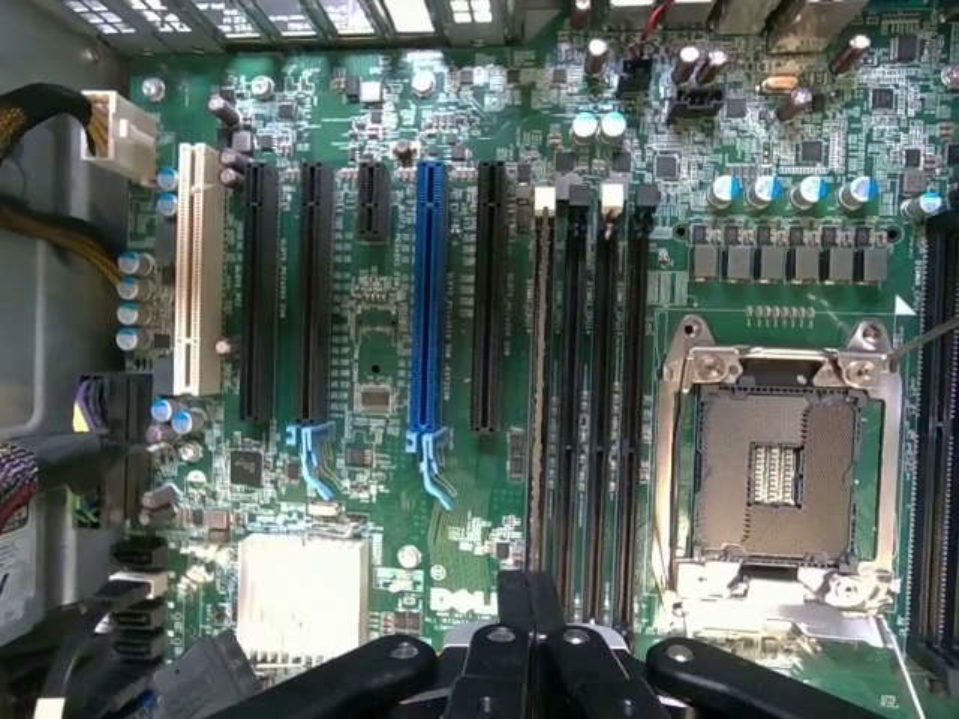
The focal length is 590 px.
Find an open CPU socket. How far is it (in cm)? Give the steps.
Position in the image: (779, 480)
Edges: (653, 476), (897, 483)
Size in the image = sqrt((897 - 653)^2 + (483 - 476)^2) = 244 px
Actual size ≈ 7.9 cm
Depth = focal length * actual size / size in the image = 590 * 7.9 / 244 = 19.1 cm
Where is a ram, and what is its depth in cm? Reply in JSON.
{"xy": [540, 376], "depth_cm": 20.1}
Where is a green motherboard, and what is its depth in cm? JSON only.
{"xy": [375, 390], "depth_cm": 21.0}
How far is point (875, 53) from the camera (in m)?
0.19
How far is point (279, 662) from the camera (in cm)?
20.7
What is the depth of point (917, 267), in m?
0.19
